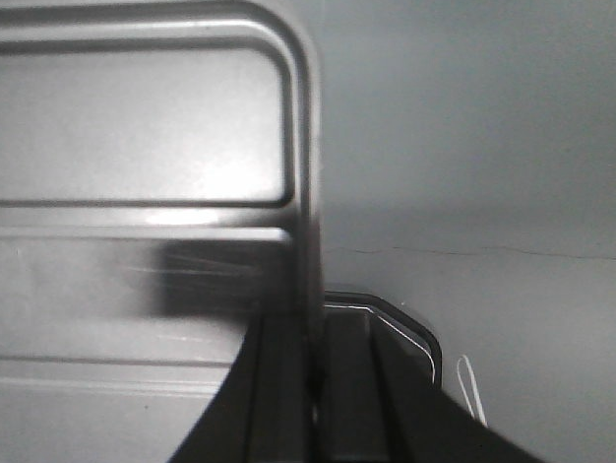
Which one is closer to the lens, the spot at <292, 410> or the spot at <128, 81>, in this image?
[A] the spot at <128, 81> [B] the spot at <292, 410>
[B] the spot at <292, 410>
From this vantage point, how far off is the spot at <287, 166>?
[A] 11 cm [B] 23 cm
[A] 11 cm
How far back from the lens is the spot at <62, 306>?
[A] 13 cm [B] 62 cm [C] 28 cm
[A] 13 cm
Is the spot at <299, 388> nearer to the camera than the spot at <2, 291>, or the other way round?
[A] the spot at <2, 291> [B] the spot at <299, 388>
[B] the spot at <299, 388>
How much distance separates the camera from the spot at <125, 276>?
[A] 26 cm [B] 13 cm
[B] 13 cm
From the spot at <128, 81>, how far is the spot at <62, 306>?
[A] 3 cm [B] 6 cm
[B] 6 cm
Tell me how far it is between the spot at <2, 291> and the spot at <292, 410>.
[A] 17 cm [B] 10 cm [C] 27 cm
[B] 10 cm
